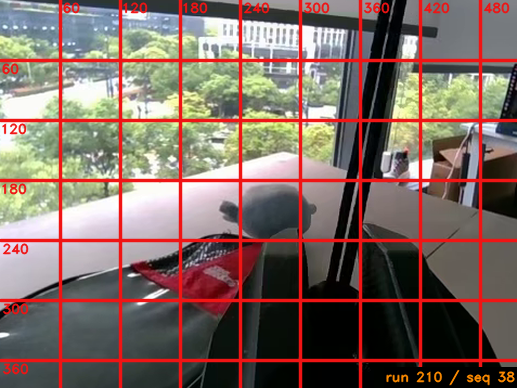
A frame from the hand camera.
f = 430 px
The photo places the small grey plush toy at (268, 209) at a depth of 0.437 meters.
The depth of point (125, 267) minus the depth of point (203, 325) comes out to 0.068 meters.
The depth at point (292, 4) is 0.715 meters.
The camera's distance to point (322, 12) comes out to 0.757 meters.
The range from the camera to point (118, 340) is 0.306 meters.
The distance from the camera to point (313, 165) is 0.753 meters.
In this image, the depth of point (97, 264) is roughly 0.420 meters.
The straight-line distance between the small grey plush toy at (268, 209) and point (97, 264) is 0.173 meters.
